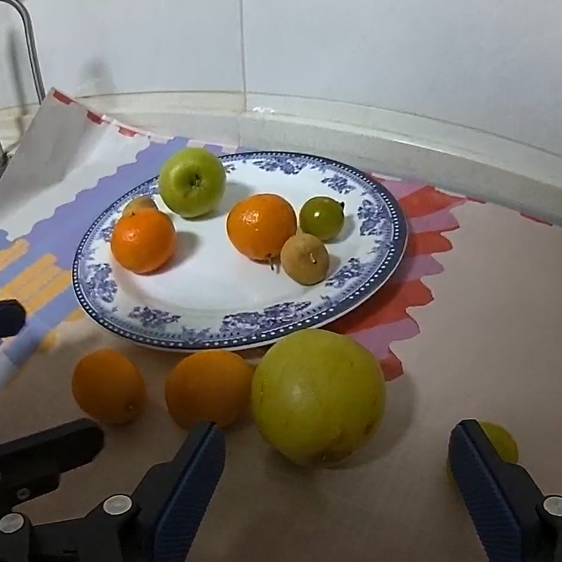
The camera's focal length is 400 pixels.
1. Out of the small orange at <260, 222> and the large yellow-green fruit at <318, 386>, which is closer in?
The large yellow-green fruit.
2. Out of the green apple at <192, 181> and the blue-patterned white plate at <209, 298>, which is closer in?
The blue-patterned white plate.
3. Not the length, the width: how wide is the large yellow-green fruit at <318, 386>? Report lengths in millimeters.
About 46mm.
